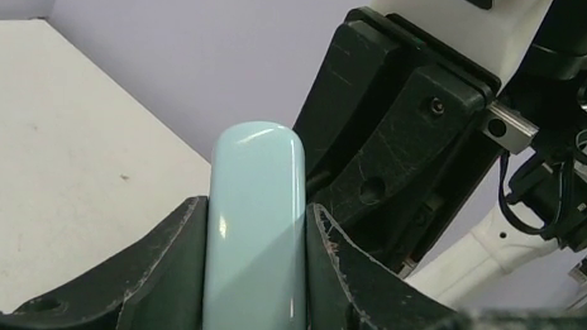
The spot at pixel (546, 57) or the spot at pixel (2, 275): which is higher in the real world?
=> the spot at pixel (546, 57)
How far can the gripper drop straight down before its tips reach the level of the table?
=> 36.4 cm
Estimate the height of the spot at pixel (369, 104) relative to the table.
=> 40.0 cm
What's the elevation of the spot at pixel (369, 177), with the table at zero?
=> 38.5 cm
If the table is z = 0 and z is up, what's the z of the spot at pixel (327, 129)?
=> 38.5 cm
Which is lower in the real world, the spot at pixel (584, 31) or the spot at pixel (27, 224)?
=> the spot at pixel (27, 224)
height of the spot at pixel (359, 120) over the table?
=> 39.4 cm
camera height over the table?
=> 44.4 cm
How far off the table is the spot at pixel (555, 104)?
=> 43.1 cm
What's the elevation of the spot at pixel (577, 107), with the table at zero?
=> 43.6 cm
